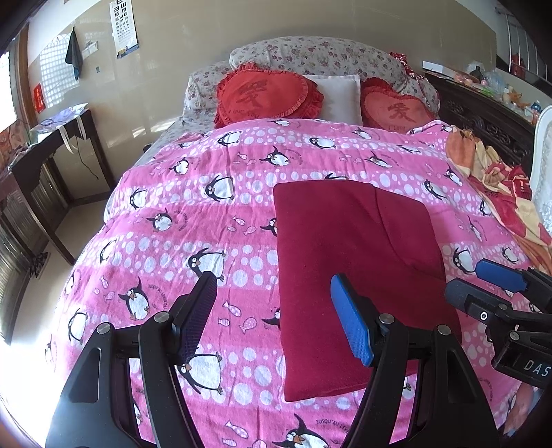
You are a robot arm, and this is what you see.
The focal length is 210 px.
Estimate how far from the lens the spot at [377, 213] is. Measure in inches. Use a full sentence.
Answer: Relative to the camera, the spot at [377, 213] sits at a depth of 8.8 inches.
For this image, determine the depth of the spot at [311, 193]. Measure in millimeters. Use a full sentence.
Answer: The spot at [311, 193] appears at a camera distance of 259 millimeters.
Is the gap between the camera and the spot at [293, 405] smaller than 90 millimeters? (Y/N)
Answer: N.
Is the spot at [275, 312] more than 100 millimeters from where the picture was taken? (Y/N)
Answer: Y.
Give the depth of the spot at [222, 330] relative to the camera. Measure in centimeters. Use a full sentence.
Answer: The z-distance from the camera to the spot at [222, 330] is 21.1 centimeters.
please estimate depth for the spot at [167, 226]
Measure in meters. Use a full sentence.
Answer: Seen from the camera, the spot at [167, 226] lies at a depth of 0.308 meters.
